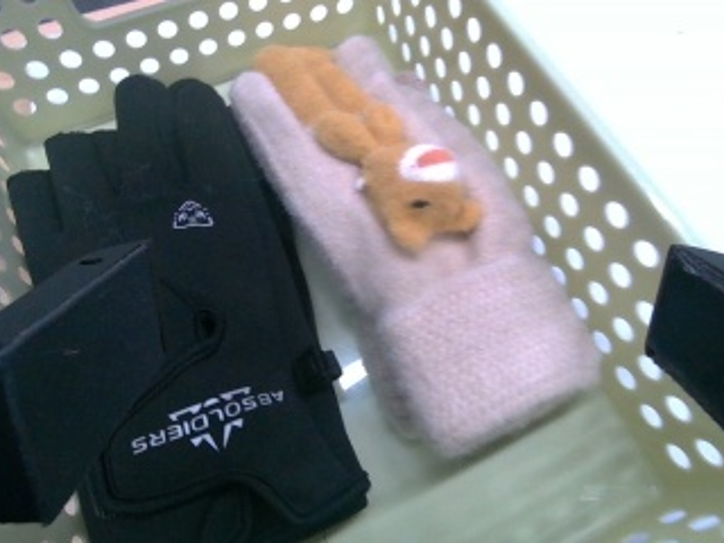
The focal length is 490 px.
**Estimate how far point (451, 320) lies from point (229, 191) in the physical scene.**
about 10 cm

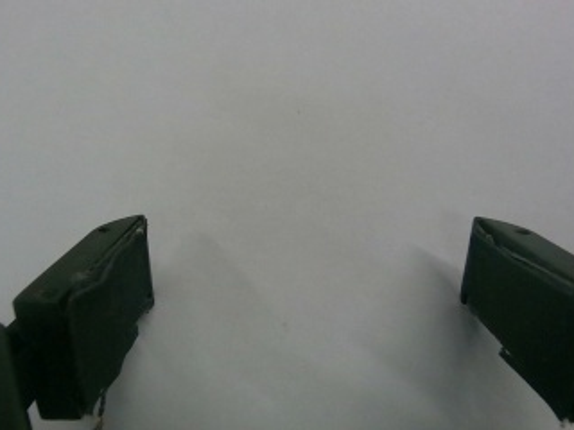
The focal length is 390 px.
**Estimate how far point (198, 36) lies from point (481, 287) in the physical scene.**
about 13 cm

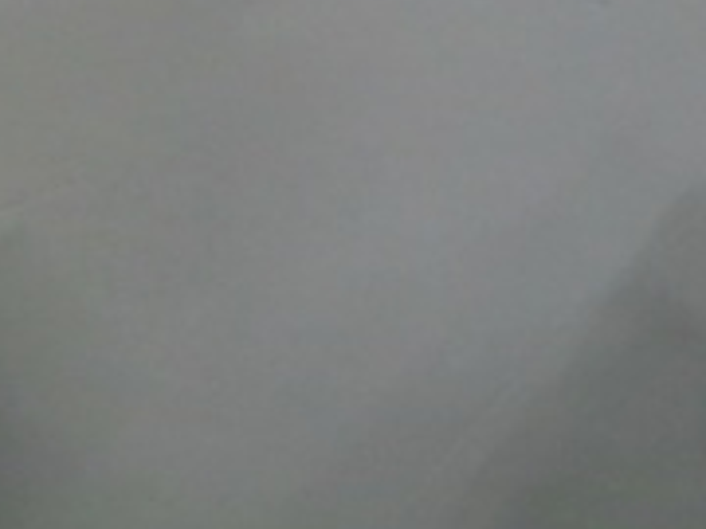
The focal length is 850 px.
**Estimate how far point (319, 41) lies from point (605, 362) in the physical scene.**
about 6 cm

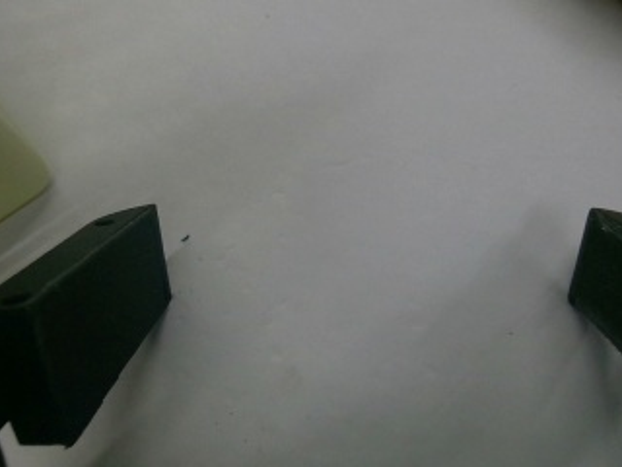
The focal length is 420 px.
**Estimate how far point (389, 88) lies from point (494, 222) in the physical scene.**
about 5 cm

